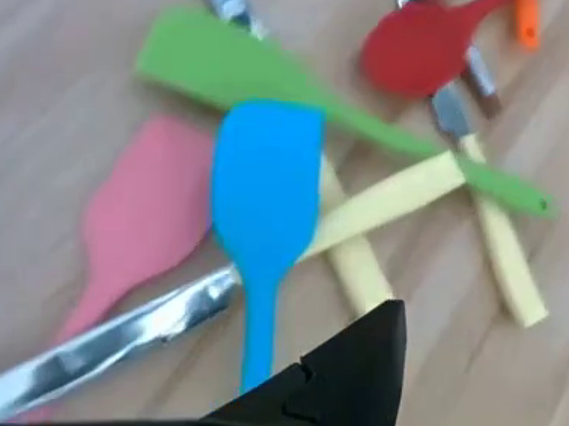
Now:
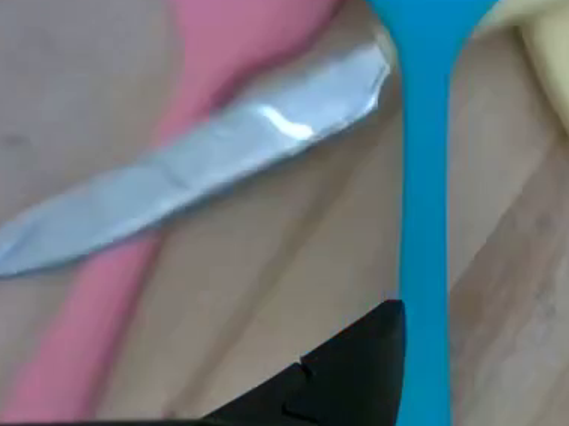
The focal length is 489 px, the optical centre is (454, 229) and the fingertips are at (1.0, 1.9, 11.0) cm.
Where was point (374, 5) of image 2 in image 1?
[224, 247]
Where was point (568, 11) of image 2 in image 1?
[356, 242]
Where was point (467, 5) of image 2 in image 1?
[290, 245]
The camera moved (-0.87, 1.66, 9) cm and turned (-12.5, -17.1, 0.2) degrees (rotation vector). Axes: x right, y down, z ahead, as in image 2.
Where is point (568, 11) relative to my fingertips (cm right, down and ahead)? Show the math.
Match in image 1: (356, 242)
Lens distortion: small
With the camera's turn undone = (356, 242) rotated by (12.5, 17.1, -0.2) degrees = (503, 134)
Parallax in y = 134 - 11 = 123 px
Pixels from centre = 134 - 229 = -95 px
Depth = (focal length * move down - pixels from centre * move ahead) / parallax = (489 * 1.66 - (-95) * 9) / 123 = (811.74 - (-855)) / 123 = 1666.74 / 123 = 13.6 cm
Right of the camera = (x - centre x) * depth / focal length = (568 - 454) * 13.6 / 489 = 3.2 cm
Down from the camera = (y - centre y) * depth / focal length = (11 - 229) * 13.6 / 489 = -6.1 cm
Offset = (right, down, depth) - fingertips = (3.2, -6.1, 13.6) - (1.0, 1.9, 11.0) = (2.2, -8.0, 2.6) cm
Would the fingertips close on that exact spot? no
